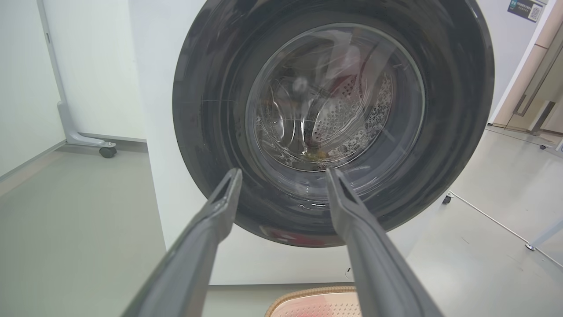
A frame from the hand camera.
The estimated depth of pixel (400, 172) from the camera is 40.8 cm.
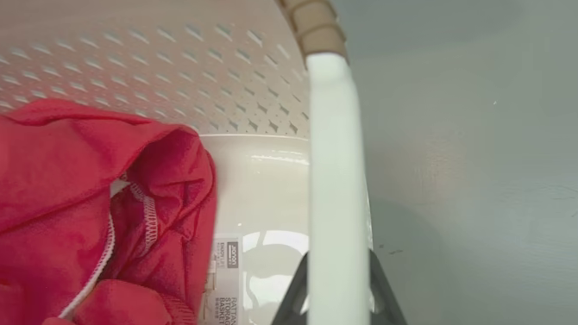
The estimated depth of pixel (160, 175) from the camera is 23.9 cm.
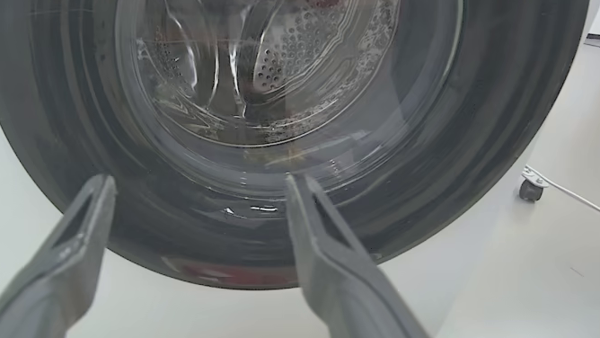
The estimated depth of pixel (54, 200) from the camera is 36.2 cm.
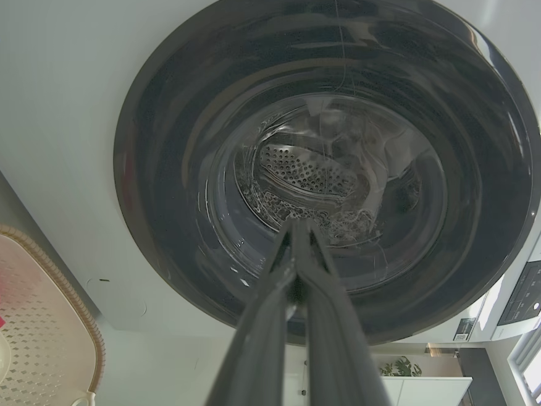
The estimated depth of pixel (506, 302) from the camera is 43.5 cm.
